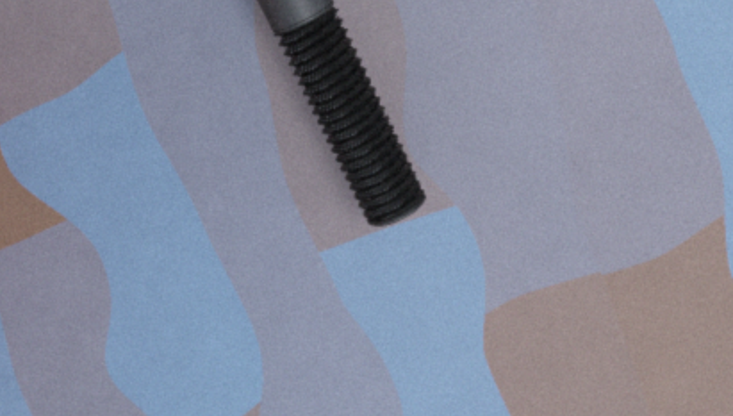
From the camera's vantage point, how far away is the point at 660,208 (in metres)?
0.305

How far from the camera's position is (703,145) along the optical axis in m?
0.300

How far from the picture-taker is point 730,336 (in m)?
0.318

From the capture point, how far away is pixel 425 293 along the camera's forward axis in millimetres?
307

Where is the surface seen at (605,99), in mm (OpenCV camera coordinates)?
(58, -26, 295)

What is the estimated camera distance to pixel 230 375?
310 millimetres

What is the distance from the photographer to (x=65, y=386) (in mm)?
307

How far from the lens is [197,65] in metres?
0.283

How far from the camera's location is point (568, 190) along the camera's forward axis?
0.301 meters

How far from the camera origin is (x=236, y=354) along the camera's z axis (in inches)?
12.14
